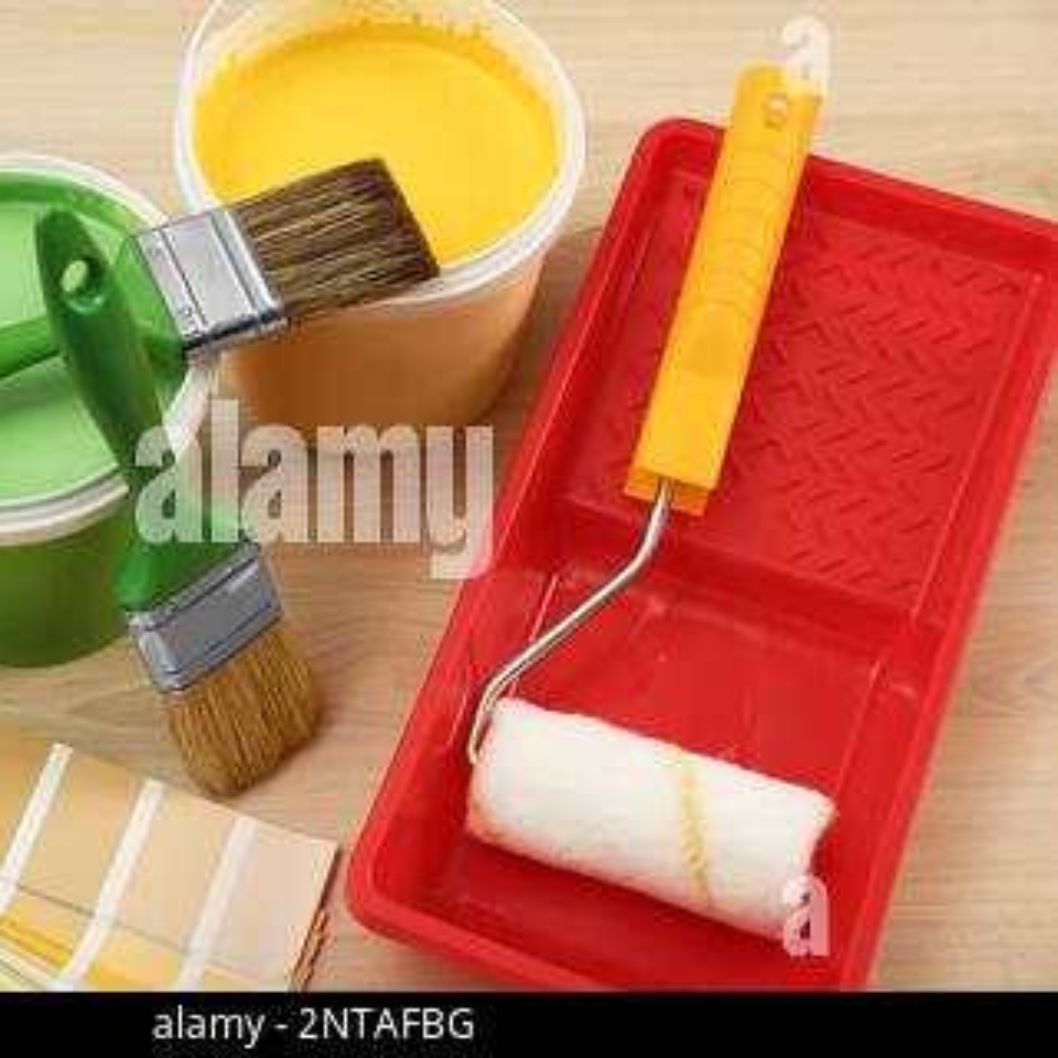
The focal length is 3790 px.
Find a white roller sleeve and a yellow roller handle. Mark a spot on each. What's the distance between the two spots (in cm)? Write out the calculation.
White roller sleeve: pixel (646, 814), depth ~ 111.4 cm
Yellow roller handle: pixel (725, 289), depth ~ 116.4 cm
Offset across the image ~ 16.0 cm
Depth offset = 116.4 - 111.4 = 5.0 cm
Distance = sqrt(offset across the image**2 + depth offset**2) = sqrt(16.0**2 + 5.0**2) = 16.8 cm
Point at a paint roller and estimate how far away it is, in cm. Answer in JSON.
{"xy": [676, 471], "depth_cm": 115.5}
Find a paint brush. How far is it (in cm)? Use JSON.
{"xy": [190, 279], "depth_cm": 111.2}
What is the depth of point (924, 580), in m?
1.170
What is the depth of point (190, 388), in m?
1.118
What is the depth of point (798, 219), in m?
1.225
